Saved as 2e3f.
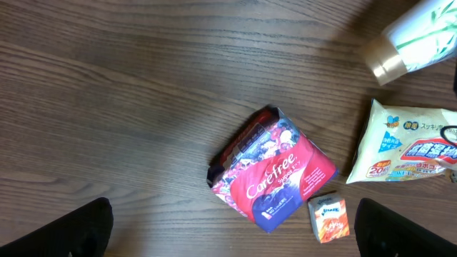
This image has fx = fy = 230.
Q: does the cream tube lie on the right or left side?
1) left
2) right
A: 2
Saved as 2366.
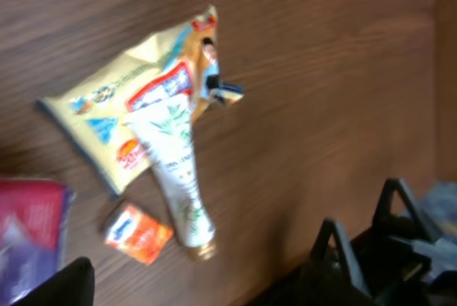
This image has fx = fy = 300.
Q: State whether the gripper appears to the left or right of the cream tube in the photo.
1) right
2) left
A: 1
